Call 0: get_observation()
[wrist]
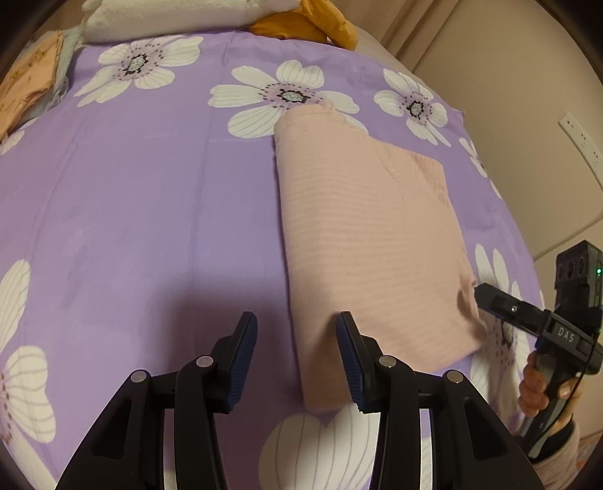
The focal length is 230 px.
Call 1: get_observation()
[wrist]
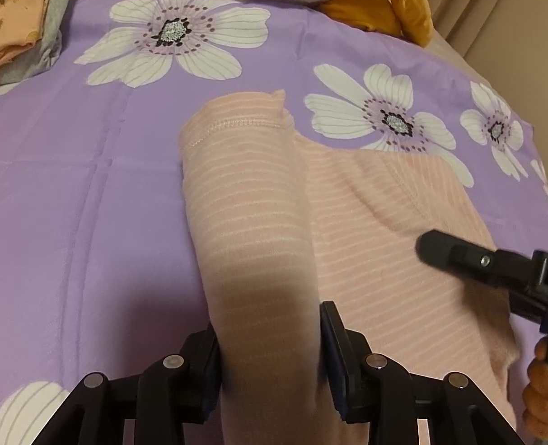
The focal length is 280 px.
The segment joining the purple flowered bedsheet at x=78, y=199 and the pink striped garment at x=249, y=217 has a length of 13 cm.
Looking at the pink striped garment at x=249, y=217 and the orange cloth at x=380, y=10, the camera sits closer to the pink striped garment.
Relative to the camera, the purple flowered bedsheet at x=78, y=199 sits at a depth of 15 cm.
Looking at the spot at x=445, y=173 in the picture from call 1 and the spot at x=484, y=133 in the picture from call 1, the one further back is the spot at x=484, y=133 in the picture from call 1.
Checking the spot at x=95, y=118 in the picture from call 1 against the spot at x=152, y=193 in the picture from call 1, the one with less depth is the spot at x=152, y=193 in the picture from call 1.
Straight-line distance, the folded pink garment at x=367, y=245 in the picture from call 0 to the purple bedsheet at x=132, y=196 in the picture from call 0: 18 cm.
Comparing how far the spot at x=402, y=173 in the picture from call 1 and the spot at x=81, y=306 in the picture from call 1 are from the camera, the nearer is the spot at x=81, y=306 in the picture from call 1.
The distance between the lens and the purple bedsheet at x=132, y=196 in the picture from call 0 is 14 cm.
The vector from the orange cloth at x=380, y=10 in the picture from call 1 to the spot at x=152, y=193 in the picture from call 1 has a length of 43 cm.
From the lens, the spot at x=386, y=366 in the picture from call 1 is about 7 cm away.
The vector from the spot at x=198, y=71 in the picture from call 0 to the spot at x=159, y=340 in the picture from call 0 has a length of 39 cm.
